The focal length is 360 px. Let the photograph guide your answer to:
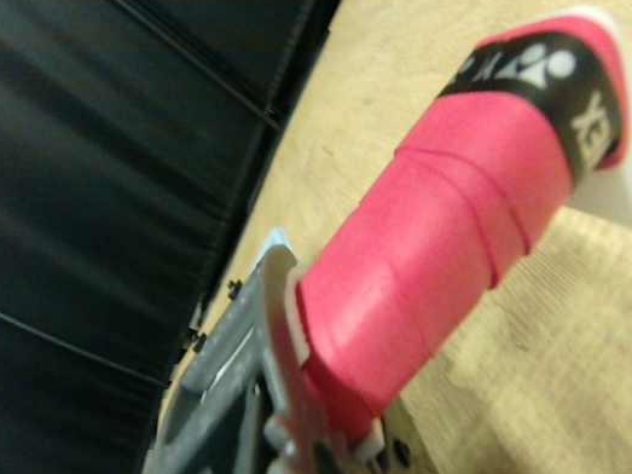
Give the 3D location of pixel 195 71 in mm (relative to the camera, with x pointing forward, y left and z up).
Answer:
(518, 187, 257)

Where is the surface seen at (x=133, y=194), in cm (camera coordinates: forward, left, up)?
(52.0, 28.0, 6.6)

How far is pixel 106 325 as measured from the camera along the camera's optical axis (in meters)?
0.53

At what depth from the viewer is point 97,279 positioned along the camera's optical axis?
1.709 ft

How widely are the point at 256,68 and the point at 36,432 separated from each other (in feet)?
2.07

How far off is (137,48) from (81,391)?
1.679 ft

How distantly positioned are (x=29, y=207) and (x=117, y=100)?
0.653 ft

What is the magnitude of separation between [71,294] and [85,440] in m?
0.21

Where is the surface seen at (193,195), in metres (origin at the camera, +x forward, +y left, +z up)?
(0.551, 0.195, 0.068)

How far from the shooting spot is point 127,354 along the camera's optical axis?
1.792 feet

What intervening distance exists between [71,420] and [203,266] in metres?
0.28

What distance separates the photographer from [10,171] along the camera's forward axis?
1.504 ft

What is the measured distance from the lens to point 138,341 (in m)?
0.55

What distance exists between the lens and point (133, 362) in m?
0.55

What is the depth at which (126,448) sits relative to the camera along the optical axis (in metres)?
0.55

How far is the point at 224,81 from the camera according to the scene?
0.53 metres

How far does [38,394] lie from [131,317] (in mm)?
156

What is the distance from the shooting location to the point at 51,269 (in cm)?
49.6
